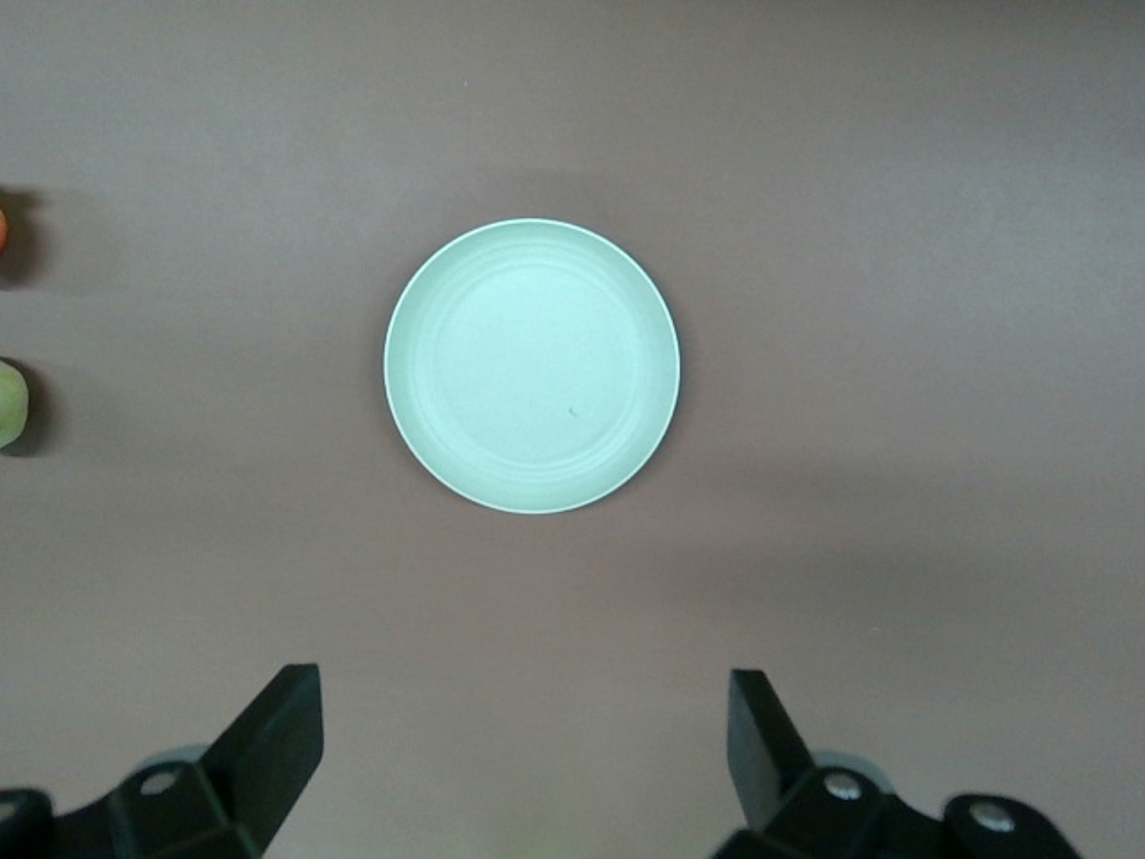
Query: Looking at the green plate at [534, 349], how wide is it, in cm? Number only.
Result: 22.8
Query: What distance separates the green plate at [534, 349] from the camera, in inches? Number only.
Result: 21.6
